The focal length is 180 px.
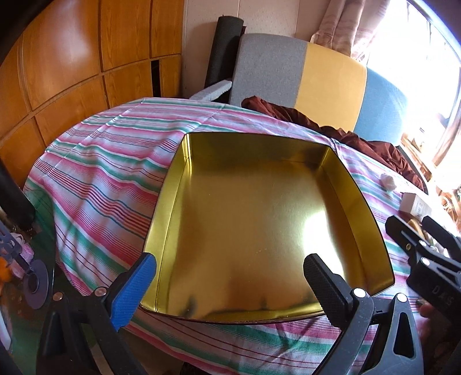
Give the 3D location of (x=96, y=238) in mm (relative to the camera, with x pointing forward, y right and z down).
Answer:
(191, -183, 51)

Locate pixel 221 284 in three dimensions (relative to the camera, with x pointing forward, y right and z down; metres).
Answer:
(0.178, -0.009, 0.090)

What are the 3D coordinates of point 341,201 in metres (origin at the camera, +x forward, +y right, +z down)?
(0.264, 0.194, 0.000)

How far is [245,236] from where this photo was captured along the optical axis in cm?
21.9

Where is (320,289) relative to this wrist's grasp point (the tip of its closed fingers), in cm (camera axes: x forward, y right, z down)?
(-5.0, 5.1, 1.4)

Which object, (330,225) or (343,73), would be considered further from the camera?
(343,73)

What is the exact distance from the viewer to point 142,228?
0.702 feet

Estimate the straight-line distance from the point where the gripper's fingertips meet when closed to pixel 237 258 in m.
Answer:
0.076

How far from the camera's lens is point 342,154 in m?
0.396

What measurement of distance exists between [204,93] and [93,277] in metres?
0.768

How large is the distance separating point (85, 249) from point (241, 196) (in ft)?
0.799

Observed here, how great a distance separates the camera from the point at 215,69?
2.868 feet

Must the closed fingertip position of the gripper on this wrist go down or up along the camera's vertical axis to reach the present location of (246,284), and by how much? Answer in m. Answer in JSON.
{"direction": "down", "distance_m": 0.056}

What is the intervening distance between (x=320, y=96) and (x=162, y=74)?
96.9cm

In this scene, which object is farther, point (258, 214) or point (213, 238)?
point (258, 214)

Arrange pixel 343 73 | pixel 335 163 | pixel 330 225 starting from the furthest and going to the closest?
pixel 343 73
pixel 335 163
pixel 330 225

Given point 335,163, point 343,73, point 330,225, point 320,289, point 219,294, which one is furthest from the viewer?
point 343,73

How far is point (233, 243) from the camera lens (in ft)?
0.694

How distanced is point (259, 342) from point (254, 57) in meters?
1.126

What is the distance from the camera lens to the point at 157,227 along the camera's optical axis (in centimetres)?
17.6

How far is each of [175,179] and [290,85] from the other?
0.897 metres

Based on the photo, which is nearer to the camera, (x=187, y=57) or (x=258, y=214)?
(x=258, y=214)

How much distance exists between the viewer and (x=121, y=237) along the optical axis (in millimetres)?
200

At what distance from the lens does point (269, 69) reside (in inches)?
29.69

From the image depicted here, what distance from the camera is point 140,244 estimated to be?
199 mm

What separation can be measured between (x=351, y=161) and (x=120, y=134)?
24.38 inches

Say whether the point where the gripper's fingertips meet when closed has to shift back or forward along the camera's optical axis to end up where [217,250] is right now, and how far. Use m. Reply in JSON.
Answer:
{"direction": "forward", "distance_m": 0.074}
